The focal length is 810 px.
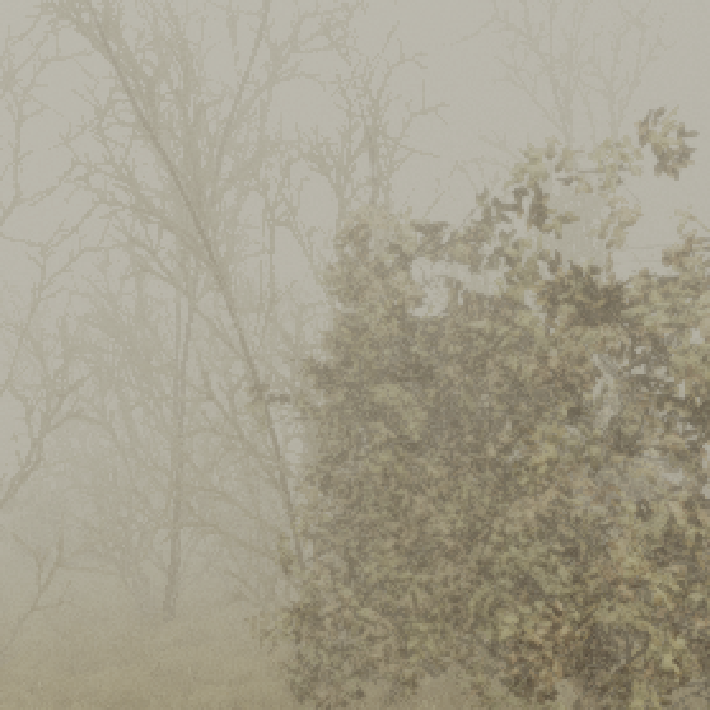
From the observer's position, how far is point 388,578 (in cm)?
922

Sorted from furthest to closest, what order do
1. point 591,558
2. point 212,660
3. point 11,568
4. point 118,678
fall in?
point 11,568 > point 212,660 > point 118,678 > point 591,558

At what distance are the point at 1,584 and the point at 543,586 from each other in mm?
16740

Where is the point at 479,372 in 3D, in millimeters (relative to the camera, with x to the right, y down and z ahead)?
(1243, 217, 8263)

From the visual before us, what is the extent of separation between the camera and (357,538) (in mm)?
9753

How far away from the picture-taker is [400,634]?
9103 millimetres

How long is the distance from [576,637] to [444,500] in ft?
6.73

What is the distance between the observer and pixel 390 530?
878 cm

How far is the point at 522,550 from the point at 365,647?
7.67 feet

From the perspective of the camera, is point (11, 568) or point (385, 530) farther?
point (11, 568)

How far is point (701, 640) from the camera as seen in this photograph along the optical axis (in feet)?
26.9

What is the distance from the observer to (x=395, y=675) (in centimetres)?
820

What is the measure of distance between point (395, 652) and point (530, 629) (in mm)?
2096

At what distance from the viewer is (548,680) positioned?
7.16 meters

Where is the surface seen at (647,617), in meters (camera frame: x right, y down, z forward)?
(2.82, 2.57, 7.88)

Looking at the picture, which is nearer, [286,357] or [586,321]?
[586,321]

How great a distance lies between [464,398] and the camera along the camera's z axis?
27.7 ft

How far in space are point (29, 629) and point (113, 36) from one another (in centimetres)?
1063

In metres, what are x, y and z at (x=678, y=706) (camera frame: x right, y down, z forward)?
(3.95, 4.35, 9.92)

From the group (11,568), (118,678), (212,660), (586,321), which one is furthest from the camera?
(11,568)

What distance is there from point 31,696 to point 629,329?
9.07 metres

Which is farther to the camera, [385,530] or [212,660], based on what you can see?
[212,660]

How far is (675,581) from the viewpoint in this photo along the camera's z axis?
7.51 metres
